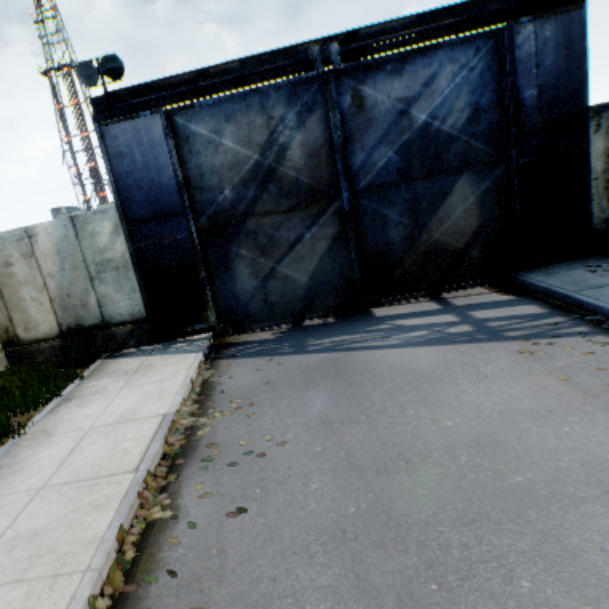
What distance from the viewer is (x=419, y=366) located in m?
8.81

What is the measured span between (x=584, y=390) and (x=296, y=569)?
4.63m

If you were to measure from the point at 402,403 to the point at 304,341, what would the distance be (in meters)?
4.37

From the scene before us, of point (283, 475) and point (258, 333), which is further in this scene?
point (258, 333)

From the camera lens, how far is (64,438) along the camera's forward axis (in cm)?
789

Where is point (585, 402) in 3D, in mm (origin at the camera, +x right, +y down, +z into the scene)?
(3468, 1244, 6650)

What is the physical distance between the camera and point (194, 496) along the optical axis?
592cm

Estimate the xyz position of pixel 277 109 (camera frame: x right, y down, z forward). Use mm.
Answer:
(-695, -4487, 12402)

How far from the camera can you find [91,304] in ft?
42.5

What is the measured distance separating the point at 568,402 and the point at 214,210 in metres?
8.95

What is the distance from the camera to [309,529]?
4967mm

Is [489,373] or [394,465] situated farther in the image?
[489,373]

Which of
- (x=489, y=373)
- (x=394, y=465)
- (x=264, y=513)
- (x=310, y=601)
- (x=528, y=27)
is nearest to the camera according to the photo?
(x=310, y=601)

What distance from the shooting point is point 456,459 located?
582 cm

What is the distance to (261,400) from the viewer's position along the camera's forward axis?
8.57m

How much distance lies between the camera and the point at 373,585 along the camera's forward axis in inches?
162

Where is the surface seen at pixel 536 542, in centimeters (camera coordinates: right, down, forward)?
(195, 203, 436)

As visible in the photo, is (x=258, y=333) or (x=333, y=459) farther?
(x=258, y=333)

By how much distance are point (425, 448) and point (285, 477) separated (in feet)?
5.65

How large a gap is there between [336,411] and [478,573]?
3.67 m

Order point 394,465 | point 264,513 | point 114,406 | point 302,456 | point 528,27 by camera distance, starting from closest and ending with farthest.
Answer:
point 264,513
point 394,465
point 302,456
point 114,406
point 528,27

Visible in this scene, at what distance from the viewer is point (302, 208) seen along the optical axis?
42.4 feet

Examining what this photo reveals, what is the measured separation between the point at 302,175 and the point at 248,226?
178cm
